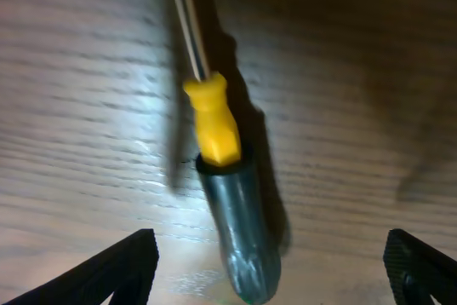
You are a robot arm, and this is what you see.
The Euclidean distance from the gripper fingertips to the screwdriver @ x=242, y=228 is 0.5 inches.
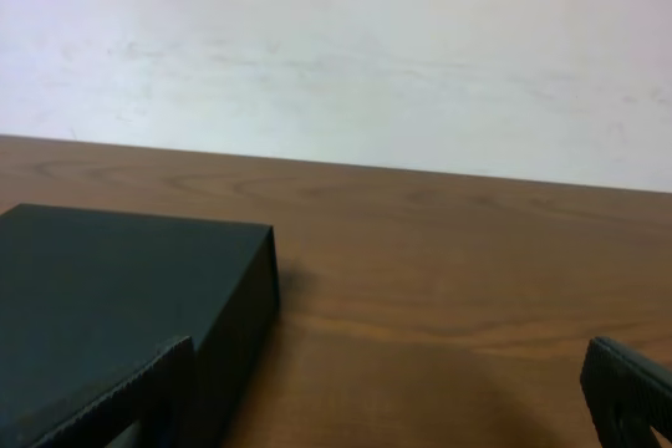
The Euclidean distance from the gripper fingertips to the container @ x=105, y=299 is 8.5 inches.
